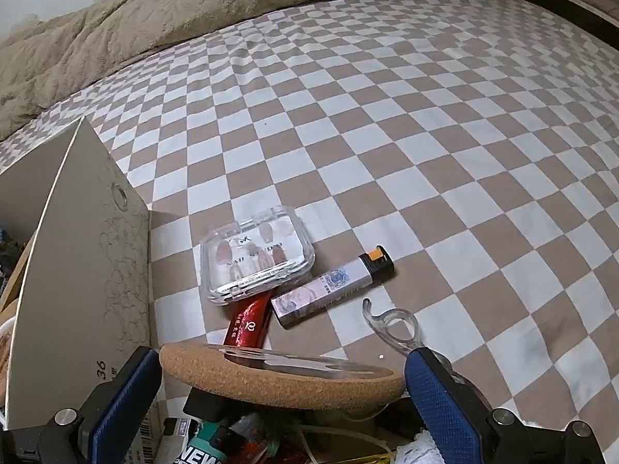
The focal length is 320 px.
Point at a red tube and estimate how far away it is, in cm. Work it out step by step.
Pixel: (251, 323)
Edge pixels: (229, 315), (268, 322)
Size in pixels = √((268 − 229)² + (322 − 315)²) = 40 px
Actual size ≈ 2.5 cm
Depth = focal length × actual size ÷ size in pixels = 320 × 2.5 ÷ 40 = 20.0 cm
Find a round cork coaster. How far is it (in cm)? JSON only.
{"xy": [282, 374], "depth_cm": 9.5}
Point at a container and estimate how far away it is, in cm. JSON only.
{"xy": [85, 268], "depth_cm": 15.3}
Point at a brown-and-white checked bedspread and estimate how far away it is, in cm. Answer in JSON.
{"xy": [385, 124], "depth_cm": 28.4}
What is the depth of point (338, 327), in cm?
18.4
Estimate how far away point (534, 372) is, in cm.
13.6
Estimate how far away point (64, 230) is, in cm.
14.0
